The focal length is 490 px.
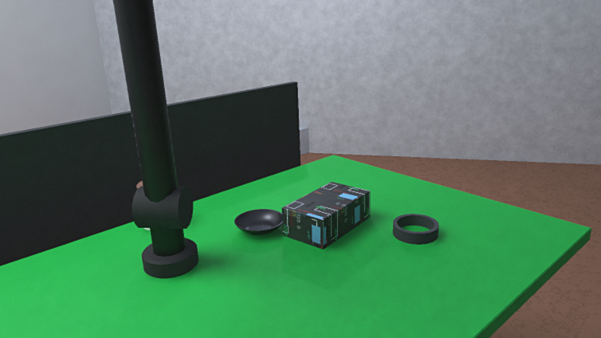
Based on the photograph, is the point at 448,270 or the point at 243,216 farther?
the point at 243,216

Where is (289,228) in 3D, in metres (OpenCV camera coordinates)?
(-0.022, 0.121, 0.998)

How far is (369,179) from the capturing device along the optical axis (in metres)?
1.30

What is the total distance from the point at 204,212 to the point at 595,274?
1828mm

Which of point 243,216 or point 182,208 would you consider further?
point 243,216

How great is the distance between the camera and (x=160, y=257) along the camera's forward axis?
0.88 m

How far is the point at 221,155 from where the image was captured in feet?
4.72

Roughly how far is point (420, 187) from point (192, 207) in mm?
603

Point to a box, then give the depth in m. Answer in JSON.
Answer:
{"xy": [326, 214], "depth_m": 0.954}

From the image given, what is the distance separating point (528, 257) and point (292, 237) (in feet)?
1.48

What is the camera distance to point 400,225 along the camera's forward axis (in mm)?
1028

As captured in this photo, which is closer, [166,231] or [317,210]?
[166,231]

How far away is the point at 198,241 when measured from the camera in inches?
39.78

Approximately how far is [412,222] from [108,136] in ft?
2.46

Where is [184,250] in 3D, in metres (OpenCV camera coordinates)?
(-0.213, 0.150, 0.902)

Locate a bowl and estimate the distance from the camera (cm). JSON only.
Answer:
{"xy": [259, 221], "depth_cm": 107.7}

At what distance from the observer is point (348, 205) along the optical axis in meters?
1.00

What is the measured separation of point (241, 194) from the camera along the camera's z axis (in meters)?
1.24

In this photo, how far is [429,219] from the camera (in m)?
1.01
